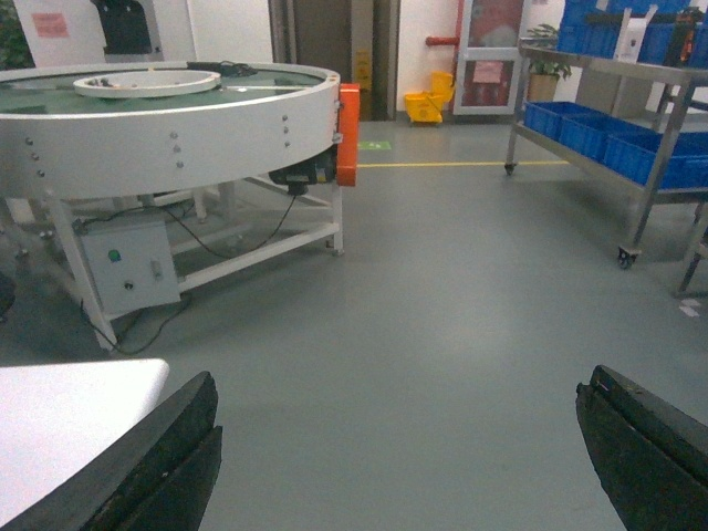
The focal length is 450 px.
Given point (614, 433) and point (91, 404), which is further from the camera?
point (91, 404)

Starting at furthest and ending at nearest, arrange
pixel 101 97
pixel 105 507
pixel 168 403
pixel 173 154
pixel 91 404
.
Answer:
pixel 101 97
pixel 173 154
pixel 91 404
pixel 168 403
pixel 105 507

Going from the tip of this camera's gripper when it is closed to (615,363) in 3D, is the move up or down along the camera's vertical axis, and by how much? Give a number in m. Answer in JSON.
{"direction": "down", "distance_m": 0.297}

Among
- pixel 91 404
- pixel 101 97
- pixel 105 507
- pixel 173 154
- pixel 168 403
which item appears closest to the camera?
pixel 105 507

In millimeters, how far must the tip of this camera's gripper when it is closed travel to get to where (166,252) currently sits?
1627

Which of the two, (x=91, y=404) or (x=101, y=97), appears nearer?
(x=91, y=404)

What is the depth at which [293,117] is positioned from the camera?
1.590 m

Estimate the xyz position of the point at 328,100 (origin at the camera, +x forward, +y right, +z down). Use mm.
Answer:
(1769, -140, -702)

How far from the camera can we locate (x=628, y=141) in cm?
241.9

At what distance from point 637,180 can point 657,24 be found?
774 millimetres

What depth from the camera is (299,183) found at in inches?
79.11

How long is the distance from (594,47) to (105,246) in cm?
277.4

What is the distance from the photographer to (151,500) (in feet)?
0.245

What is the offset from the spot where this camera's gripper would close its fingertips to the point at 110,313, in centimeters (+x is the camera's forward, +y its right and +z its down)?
(148.1, -90.8, 10.9)

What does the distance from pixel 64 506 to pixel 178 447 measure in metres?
0.021

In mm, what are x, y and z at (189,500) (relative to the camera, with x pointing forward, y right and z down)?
(89, -35, 45)

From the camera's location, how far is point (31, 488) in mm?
358

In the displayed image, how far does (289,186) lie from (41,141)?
3.186ft

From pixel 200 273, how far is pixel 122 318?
0.388 meters

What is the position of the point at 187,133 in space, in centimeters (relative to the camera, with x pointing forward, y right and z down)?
(136.2, -53.7, -44.0)

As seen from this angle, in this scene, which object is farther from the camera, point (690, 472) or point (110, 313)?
point (110, 313)

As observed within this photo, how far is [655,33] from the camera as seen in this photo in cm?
219.2

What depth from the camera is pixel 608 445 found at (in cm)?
9.2

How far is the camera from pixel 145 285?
1588 millimetres

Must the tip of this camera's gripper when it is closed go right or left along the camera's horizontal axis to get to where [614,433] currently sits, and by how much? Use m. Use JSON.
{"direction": "right", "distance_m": 0.042}

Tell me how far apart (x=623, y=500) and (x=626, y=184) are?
2486 millimetres

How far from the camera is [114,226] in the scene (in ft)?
4.827
